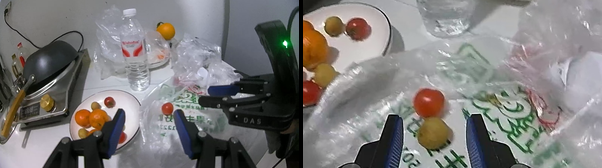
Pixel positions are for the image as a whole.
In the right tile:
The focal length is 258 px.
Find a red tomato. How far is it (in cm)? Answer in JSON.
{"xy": [428, 101], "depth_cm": 21.8}
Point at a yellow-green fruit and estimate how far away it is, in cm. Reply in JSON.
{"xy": [434, 132], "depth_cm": 19.5}
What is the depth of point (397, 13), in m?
0.363
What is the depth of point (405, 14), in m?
0.361
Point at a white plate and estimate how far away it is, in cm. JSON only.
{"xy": [375, 19], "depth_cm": 31.3}
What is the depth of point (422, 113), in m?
0.219
